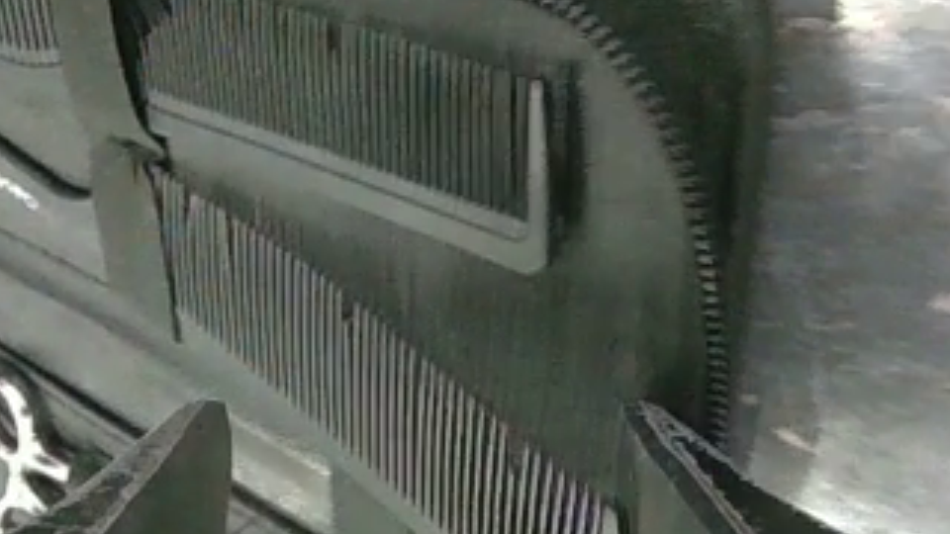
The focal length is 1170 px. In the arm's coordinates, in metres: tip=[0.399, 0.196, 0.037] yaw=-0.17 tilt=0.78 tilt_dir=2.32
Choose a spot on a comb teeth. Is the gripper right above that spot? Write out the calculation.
Comb teeth: at (408, 422)
Going straight down, the gripper lands at: (490, 387)
Offset right in the image ≈ -0.014 m
Offset up in the image ≈ -0.012 m
Image right, in the arm's axes = (cos(yaw), sin(yaw)) = (cos(-0.17), sin(-0.17)) = (0.986, -0.169)
Image up, in the arm's axes = (-sin(yaw), cos(yaw)) = (0.169, 0.986)
Move = offset right · image right + offset up · image up = -0.014 · (0.986, -0.169) + (-0.012) · (0.169, 0.986) = (-0.016, -0.009) m
Target = tip + move = (0.399, 0.196) + (-0.016, -0.009) = (0.383, 0.187) m
Distance to move = √((-0.016)² + (-0.009)²) = 0.018 m
Lined up (within 0.02 m)? 0.018 < 0.02, so yes
